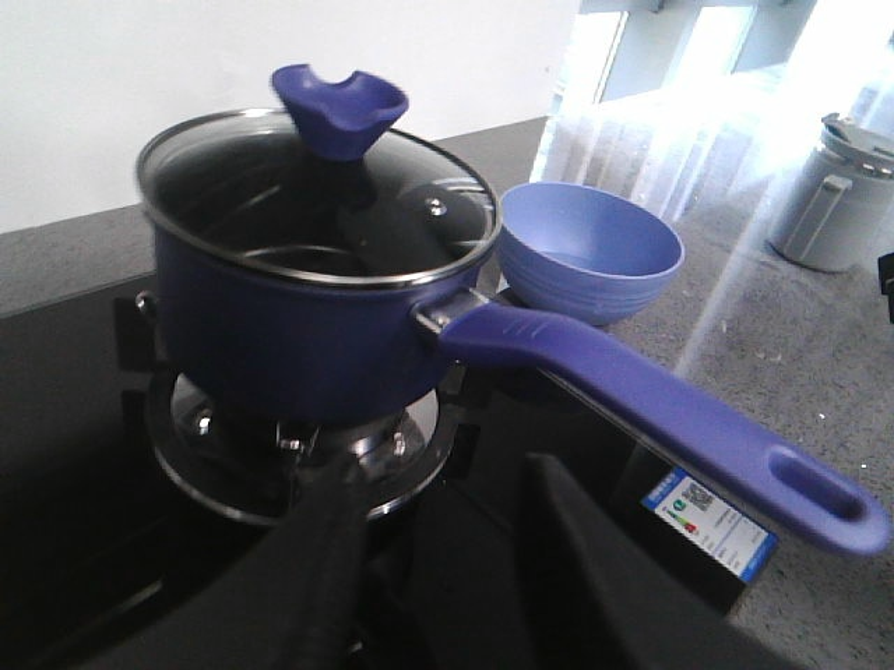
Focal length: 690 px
The separation between the fingertips and the pot at (x=321, y=300) measures 7 inches.
